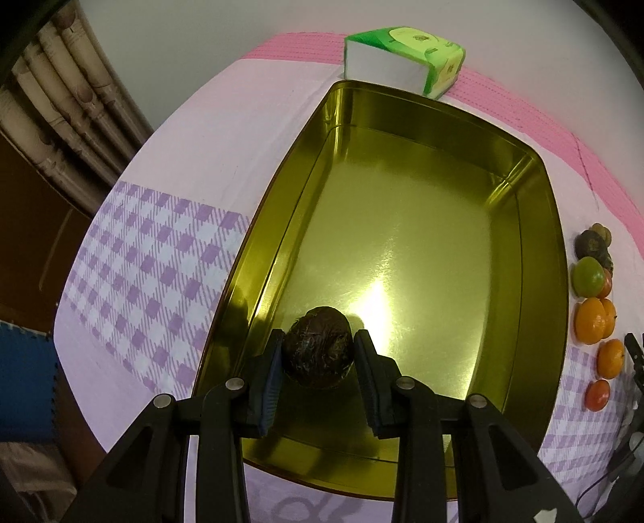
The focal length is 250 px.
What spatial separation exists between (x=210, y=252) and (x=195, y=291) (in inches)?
1.12

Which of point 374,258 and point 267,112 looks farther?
point 267,112

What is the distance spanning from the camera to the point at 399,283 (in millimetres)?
146

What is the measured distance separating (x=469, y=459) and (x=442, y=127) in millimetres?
207

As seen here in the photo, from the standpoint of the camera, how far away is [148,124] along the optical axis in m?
0.678

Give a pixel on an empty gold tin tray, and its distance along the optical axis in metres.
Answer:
(403, 169), 0.172 metres

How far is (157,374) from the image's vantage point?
13.1 cm

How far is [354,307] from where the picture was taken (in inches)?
5.63

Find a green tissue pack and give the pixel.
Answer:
(403, 59)

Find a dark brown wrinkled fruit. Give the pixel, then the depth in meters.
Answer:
(318,348), 0.103 meters

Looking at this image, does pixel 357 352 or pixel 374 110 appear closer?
pixel 357 352

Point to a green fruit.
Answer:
(587, 275)

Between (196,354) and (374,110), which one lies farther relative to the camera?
(374,110)

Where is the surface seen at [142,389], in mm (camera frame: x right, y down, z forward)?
(-126, 82, 127)

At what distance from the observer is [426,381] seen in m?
0.128

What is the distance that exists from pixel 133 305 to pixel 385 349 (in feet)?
0.591

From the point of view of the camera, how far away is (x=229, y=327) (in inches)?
4.22

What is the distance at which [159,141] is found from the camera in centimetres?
20.0

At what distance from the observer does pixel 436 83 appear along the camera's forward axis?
6.66 inches

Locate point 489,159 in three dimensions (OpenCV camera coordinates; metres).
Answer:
(0.144, -0.098, 0.160)

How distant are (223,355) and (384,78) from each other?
0.271 m
